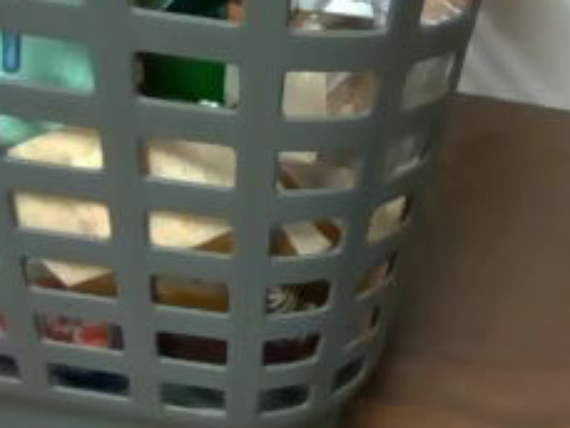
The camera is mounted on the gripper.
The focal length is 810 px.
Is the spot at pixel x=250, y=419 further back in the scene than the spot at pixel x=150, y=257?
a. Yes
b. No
a.
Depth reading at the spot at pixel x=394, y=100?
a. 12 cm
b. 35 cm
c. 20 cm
c.
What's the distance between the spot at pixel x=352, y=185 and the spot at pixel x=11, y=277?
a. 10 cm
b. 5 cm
a.
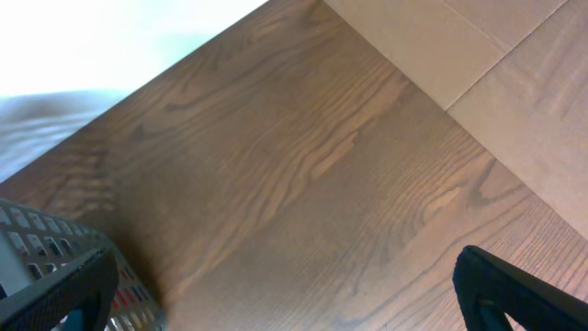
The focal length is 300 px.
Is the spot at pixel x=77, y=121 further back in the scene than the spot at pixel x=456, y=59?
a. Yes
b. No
a.
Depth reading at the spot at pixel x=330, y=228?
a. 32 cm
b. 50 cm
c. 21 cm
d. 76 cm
b.
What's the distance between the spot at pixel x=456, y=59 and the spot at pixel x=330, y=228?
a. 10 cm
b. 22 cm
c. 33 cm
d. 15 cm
c.
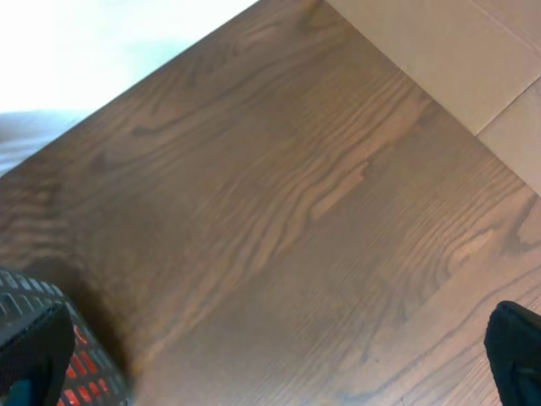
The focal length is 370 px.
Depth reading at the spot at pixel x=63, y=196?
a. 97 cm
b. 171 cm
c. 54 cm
c.
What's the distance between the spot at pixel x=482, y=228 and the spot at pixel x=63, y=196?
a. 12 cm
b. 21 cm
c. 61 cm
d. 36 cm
c.
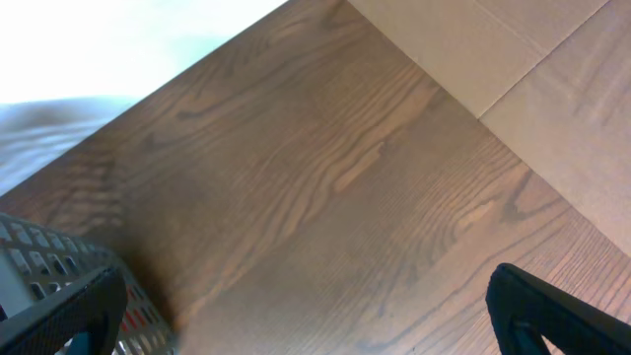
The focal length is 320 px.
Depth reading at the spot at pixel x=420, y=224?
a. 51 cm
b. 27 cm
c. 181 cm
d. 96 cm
a.
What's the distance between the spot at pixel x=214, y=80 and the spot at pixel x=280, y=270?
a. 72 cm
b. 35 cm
b.
